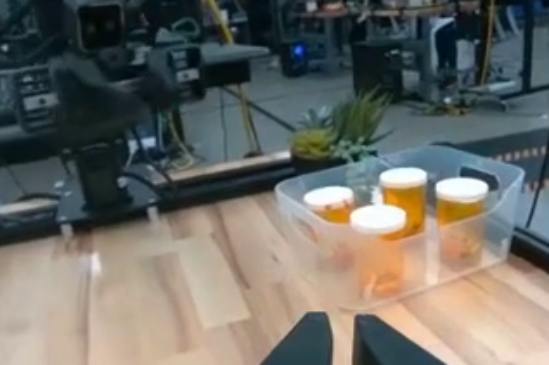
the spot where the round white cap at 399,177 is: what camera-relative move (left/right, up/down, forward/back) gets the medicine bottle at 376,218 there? Right 3.4 centimeters, then up 4.3 centimeters, then forward 8.1 centimeters
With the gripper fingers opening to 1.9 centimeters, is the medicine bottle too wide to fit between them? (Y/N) Y
